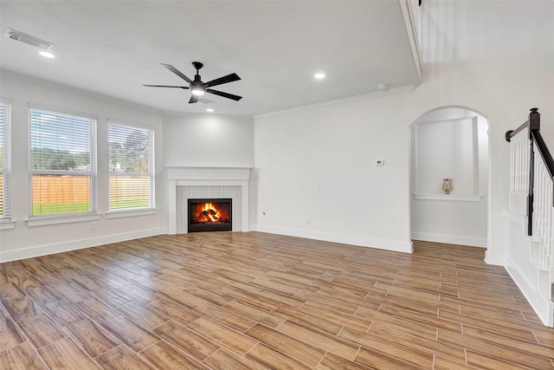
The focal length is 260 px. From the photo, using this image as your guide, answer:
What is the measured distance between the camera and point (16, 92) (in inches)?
151

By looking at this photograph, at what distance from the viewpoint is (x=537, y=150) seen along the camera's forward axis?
2473 mm

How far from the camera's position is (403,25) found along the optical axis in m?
2.56

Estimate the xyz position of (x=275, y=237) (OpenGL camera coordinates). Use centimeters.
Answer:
(-3, -111, -542)

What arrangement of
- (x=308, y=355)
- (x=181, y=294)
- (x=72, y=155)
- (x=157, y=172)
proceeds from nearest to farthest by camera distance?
(x=308, y=355) < (x=181, y=294) < (x=72, y=155) < (x=157, y=172)

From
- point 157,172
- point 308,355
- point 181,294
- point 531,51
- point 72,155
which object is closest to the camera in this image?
point 308,355

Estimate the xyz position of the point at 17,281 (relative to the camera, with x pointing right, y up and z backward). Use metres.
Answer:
(-3.07, -1.14, -3.04)

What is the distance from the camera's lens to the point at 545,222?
2.28 m

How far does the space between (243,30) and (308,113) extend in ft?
9.43

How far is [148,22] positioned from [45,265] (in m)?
3.54

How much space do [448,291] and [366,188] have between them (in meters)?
2.21

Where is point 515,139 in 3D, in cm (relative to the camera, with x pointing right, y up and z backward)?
(307, 59, -330)

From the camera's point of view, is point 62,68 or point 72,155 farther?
point 72,155

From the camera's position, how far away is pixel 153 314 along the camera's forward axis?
90.2 inches

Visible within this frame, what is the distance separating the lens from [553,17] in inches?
132

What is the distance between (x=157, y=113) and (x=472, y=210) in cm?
664

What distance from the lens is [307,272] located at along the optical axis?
11.1 ft

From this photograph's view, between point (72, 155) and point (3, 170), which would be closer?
point (3, 170)

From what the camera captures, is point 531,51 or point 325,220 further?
point 325,220

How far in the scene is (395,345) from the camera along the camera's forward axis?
187cm

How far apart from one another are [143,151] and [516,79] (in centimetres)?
651

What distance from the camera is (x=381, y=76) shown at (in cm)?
380

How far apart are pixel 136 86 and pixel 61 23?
1653mm
